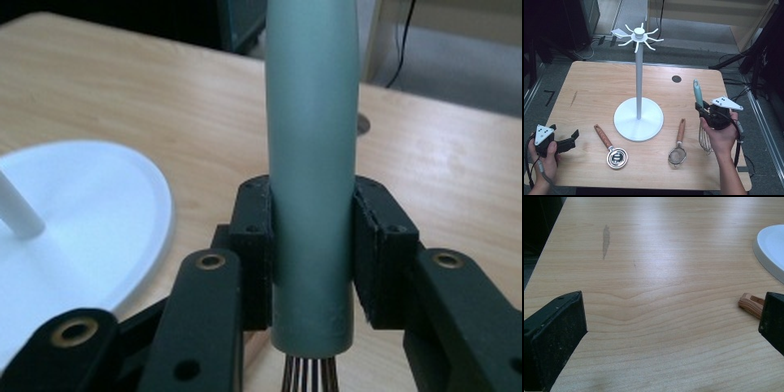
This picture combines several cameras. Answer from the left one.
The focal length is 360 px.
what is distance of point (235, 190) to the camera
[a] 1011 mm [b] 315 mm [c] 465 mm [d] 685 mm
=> b
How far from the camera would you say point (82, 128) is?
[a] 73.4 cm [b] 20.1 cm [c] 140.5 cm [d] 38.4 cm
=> d
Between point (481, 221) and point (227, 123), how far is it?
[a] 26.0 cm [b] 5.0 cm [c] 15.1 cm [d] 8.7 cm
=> a
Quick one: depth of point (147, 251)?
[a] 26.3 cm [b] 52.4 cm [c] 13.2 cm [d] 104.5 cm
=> a
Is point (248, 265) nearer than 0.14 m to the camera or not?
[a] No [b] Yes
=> b
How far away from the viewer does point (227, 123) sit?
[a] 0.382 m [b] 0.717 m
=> a
